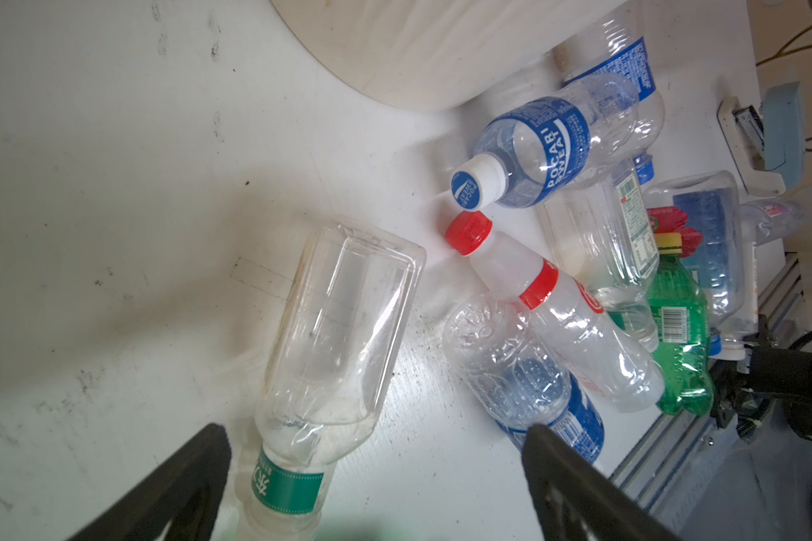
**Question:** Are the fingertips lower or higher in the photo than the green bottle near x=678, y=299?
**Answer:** The fingertips are lower in the photo.

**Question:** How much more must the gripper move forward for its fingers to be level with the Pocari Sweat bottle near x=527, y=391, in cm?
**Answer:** Roughly 7.2cm.

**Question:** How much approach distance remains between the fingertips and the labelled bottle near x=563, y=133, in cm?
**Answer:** That'd be 14.3cm.

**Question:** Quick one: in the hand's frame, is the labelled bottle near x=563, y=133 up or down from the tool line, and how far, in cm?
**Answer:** The TCP, moving up or down in the gripper frame to center on the labelled bottle near x=563, y=133, needs to go 7.4cm up.

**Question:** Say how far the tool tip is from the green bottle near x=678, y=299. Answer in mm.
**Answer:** The green bottle near x=678, y=299 is 331mm away.

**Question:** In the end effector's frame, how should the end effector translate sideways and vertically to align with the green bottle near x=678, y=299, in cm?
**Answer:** The sideways and vertical offset from the gripper's axis to the green bottle near x=678, y=299 is 27.6cm to the right and 6.0cm down.

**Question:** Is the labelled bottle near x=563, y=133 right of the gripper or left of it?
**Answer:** The labelled bottle near x=563, y=133? right.

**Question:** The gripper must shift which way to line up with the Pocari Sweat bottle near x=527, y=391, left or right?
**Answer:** For the Pocari Sweat bottle near x=527, y=391, it's right.

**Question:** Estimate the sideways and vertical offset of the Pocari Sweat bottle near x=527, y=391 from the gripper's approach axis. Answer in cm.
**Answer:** The gripper should go 9.2cm to the right and 5.8cm down.

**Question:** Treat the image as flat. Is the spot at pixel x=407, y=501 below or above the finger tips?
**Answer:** The spot at pixel x=407, y=501 appears below the finger tips in the image.

